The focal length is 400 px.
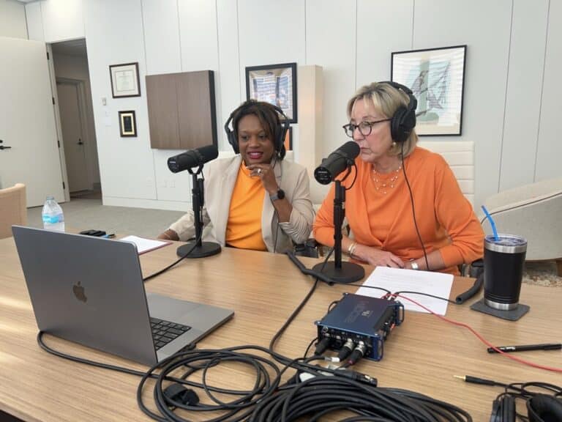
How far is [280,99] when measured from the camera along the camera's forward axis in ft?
14.5

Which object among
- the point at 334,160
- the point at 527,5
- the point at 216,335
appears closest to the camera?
the point at 216,335

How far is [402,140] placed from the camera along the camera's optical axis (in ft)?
4.72

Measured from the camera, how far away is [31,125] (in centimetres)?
576

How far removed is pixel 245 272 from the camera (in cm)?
124

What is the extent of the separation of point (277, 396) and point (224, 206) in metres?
1.14

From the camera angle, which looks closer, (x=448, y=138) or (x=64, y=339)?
(x=64, y=339)

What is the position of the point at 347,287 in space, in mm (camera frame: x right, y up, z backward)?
(180, -205, -1079)

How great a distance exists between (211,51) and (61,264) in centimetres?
445

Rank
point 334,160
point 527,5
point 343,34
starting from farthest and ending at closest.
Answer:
point 343,34 > point 527,5 > point 334,160

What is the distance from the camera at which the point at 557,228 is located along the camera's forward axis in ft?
8.45

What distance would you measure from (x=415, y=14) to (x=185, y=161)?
3.26 m

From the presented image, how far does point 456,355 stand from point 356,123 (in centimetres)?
94

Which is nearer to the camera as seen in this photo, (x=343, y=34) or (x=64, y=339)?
(x=64, y=339)

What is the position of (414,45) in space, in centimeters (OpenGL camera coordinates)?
(125, 155, -377)

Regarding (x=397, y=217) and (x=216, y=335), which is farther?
(x=397, y=217)

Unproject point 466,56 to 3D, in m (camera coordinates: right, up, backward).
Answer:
(1.65, 1.38, -3.58)

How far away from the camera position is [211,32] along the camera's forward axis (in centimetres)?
468

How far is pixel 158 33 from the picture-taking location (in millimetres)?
4973

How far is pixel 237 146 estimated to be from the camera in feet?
5.83

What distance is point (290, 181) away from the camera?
1740 mm

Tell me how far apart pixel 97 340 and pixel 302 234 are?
968 millimetres

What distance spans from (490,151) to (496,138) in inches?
4.7
